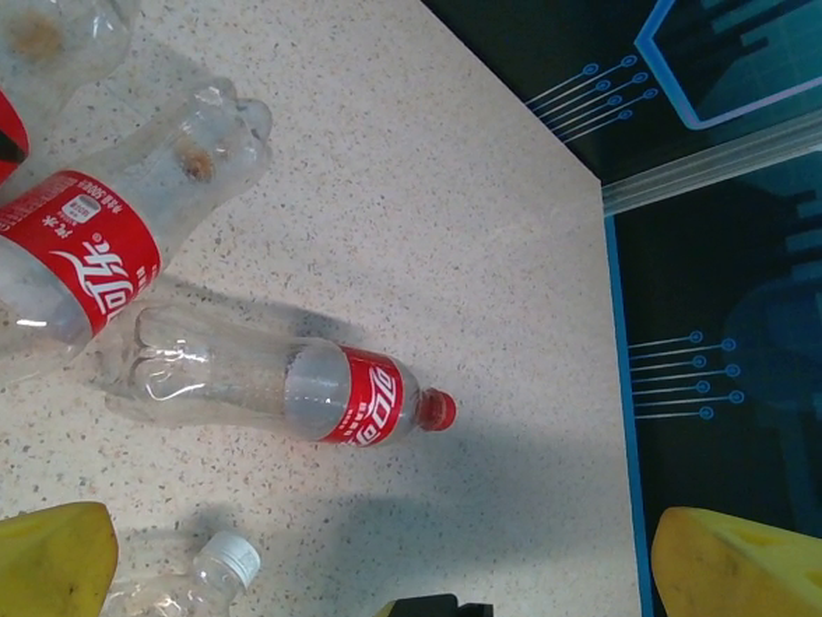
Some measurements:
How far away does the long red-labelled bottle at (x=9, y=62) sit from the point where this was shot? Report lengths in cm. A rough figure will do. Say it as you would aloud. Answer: twenty-six centimetres
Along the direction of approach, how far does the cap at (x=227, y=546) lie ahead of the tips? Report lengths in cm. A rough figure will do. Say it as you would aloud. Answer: thirteen centimetres
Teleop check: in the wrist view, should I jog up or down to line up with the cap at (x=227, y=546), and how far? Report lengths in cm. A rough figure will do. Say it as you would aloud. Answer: down by fifteen centimetres
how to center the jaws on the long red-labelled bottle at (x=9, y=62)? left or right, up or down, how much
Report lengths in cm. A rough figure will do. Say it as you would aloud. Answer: left by nineteen centimetres, up by seven centimetres
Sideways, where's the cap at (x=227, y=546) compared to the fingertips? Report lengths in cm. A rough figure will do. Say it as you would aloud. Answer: left by eight centimetres
